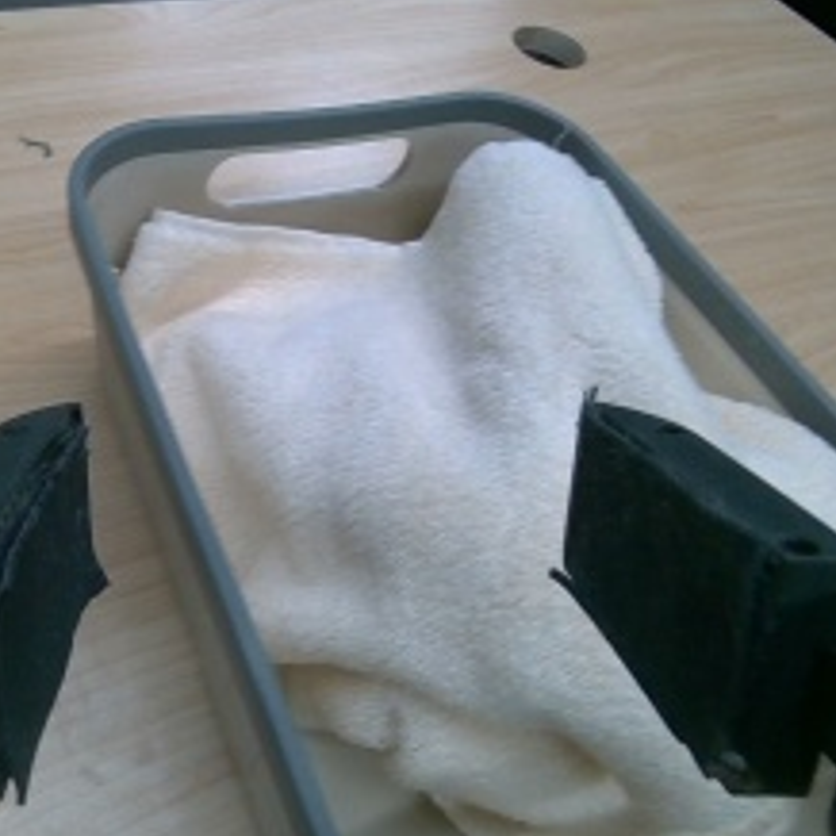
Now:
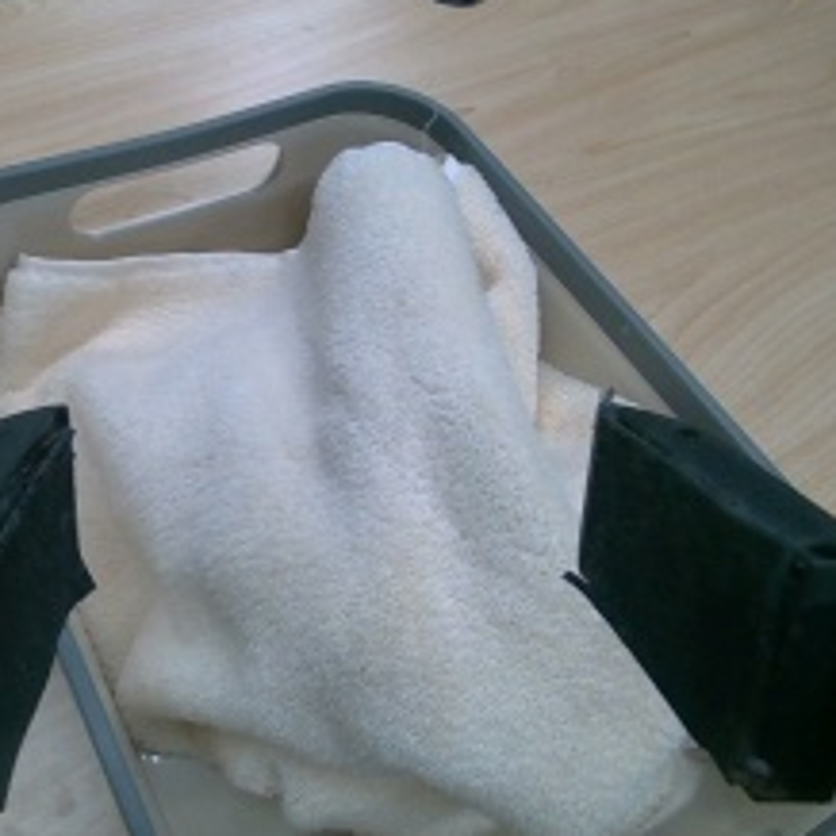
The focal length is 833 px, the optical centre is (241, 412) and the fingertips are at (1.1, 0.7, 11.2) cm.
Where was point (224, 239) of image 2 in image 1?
[347, 225]
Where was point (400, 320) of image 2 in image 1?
[556, 284]
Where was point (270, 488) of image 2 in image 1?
[416, 430]
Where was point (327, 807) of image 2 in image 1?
[447, 761]
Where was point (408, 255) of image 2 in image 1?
[561, 229]
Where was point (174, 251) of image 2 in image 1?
[301, 228]
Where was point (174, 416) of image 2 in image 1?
[305, 367]
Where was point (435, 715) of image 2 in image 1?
[590, 654]
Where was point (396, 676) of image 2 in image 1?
[552, 611]
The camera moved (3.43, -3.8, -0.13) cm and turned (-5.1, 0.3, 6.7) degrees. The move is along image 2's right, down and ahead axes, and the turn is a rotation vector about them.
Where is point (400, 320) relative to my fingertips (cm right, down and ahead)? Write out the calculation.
Match in image 1: (556, 284)
Lens distortion: small
With the camera's turn undone = (556, 284) rotated by (5.1, -0.3, -6.7) degrees = (535, 171)
Shift in y = 171 − 320 = -149 px
Pixels from centre = 171 − 412 = -241 px
Depth = (focal length × move down − pixels from centre × move ahead) ÷ shift = (833 × (-3.8) − (-241) × (-0.13)) ÷ (-149) = (-3165.4 − 31.33) ÷ (-149) = -3196.73 ÷ (-149) = 21.5 cm
Right of the camera = (x − centre x) × depth ÷ focal length = (400 − 241) × 21.5 ÷ 833 = 4.1 cm
Down from the camera = (y − centre y) × depth ÷ focal length = (320 − 412) × 21.5 ÷ 833 = -2.4 cm
From the fingertips = (right, down, depth) − fingertips = (4.1, -2.4, 21.5) − (1.1, 0.7, 11.2) = (3.0, -3.1, 10.3) cm
Between the fingers? no
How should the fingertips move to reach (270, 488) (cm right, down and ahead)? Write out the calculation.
Match in image 1: (416, 430)
Lens distortion: small
With the camera's turn undone = (416, 430) rotated by (5.1, -0.3, -6.7) degrees = (409, 336)
Shift in y = 336 − 488 = -152 px
Pixels from centre = 336 − 412 = -76 px
Depth = (focal length × move down − pixels from centre × move ahead) ÷ shift = (833 × (-3.8) − (-76) × (-0.13)) ÷ (-152) = (-3165.4 − 9.88) ÷ (-152) = -3175.28 ÷ (-152) = 20.9 cm
Right of the camera = (x − centre x) × depth ÷ focal length = (270 − 241) × 20.9 ÷ 833 = 0.7 cm
Down from the camera = (y − centre y) × depth ÷ focal length = (488 − 412) × 20.9 ÷ 833 = 1.9 cm
From the fingertips = (right, down, depth) − fingertips = (0.7, 1.9, 20.9) − (1.1, 0.7, 11.2) = (-0.4, 1.2, 9.7) cm
Between the fingers? no
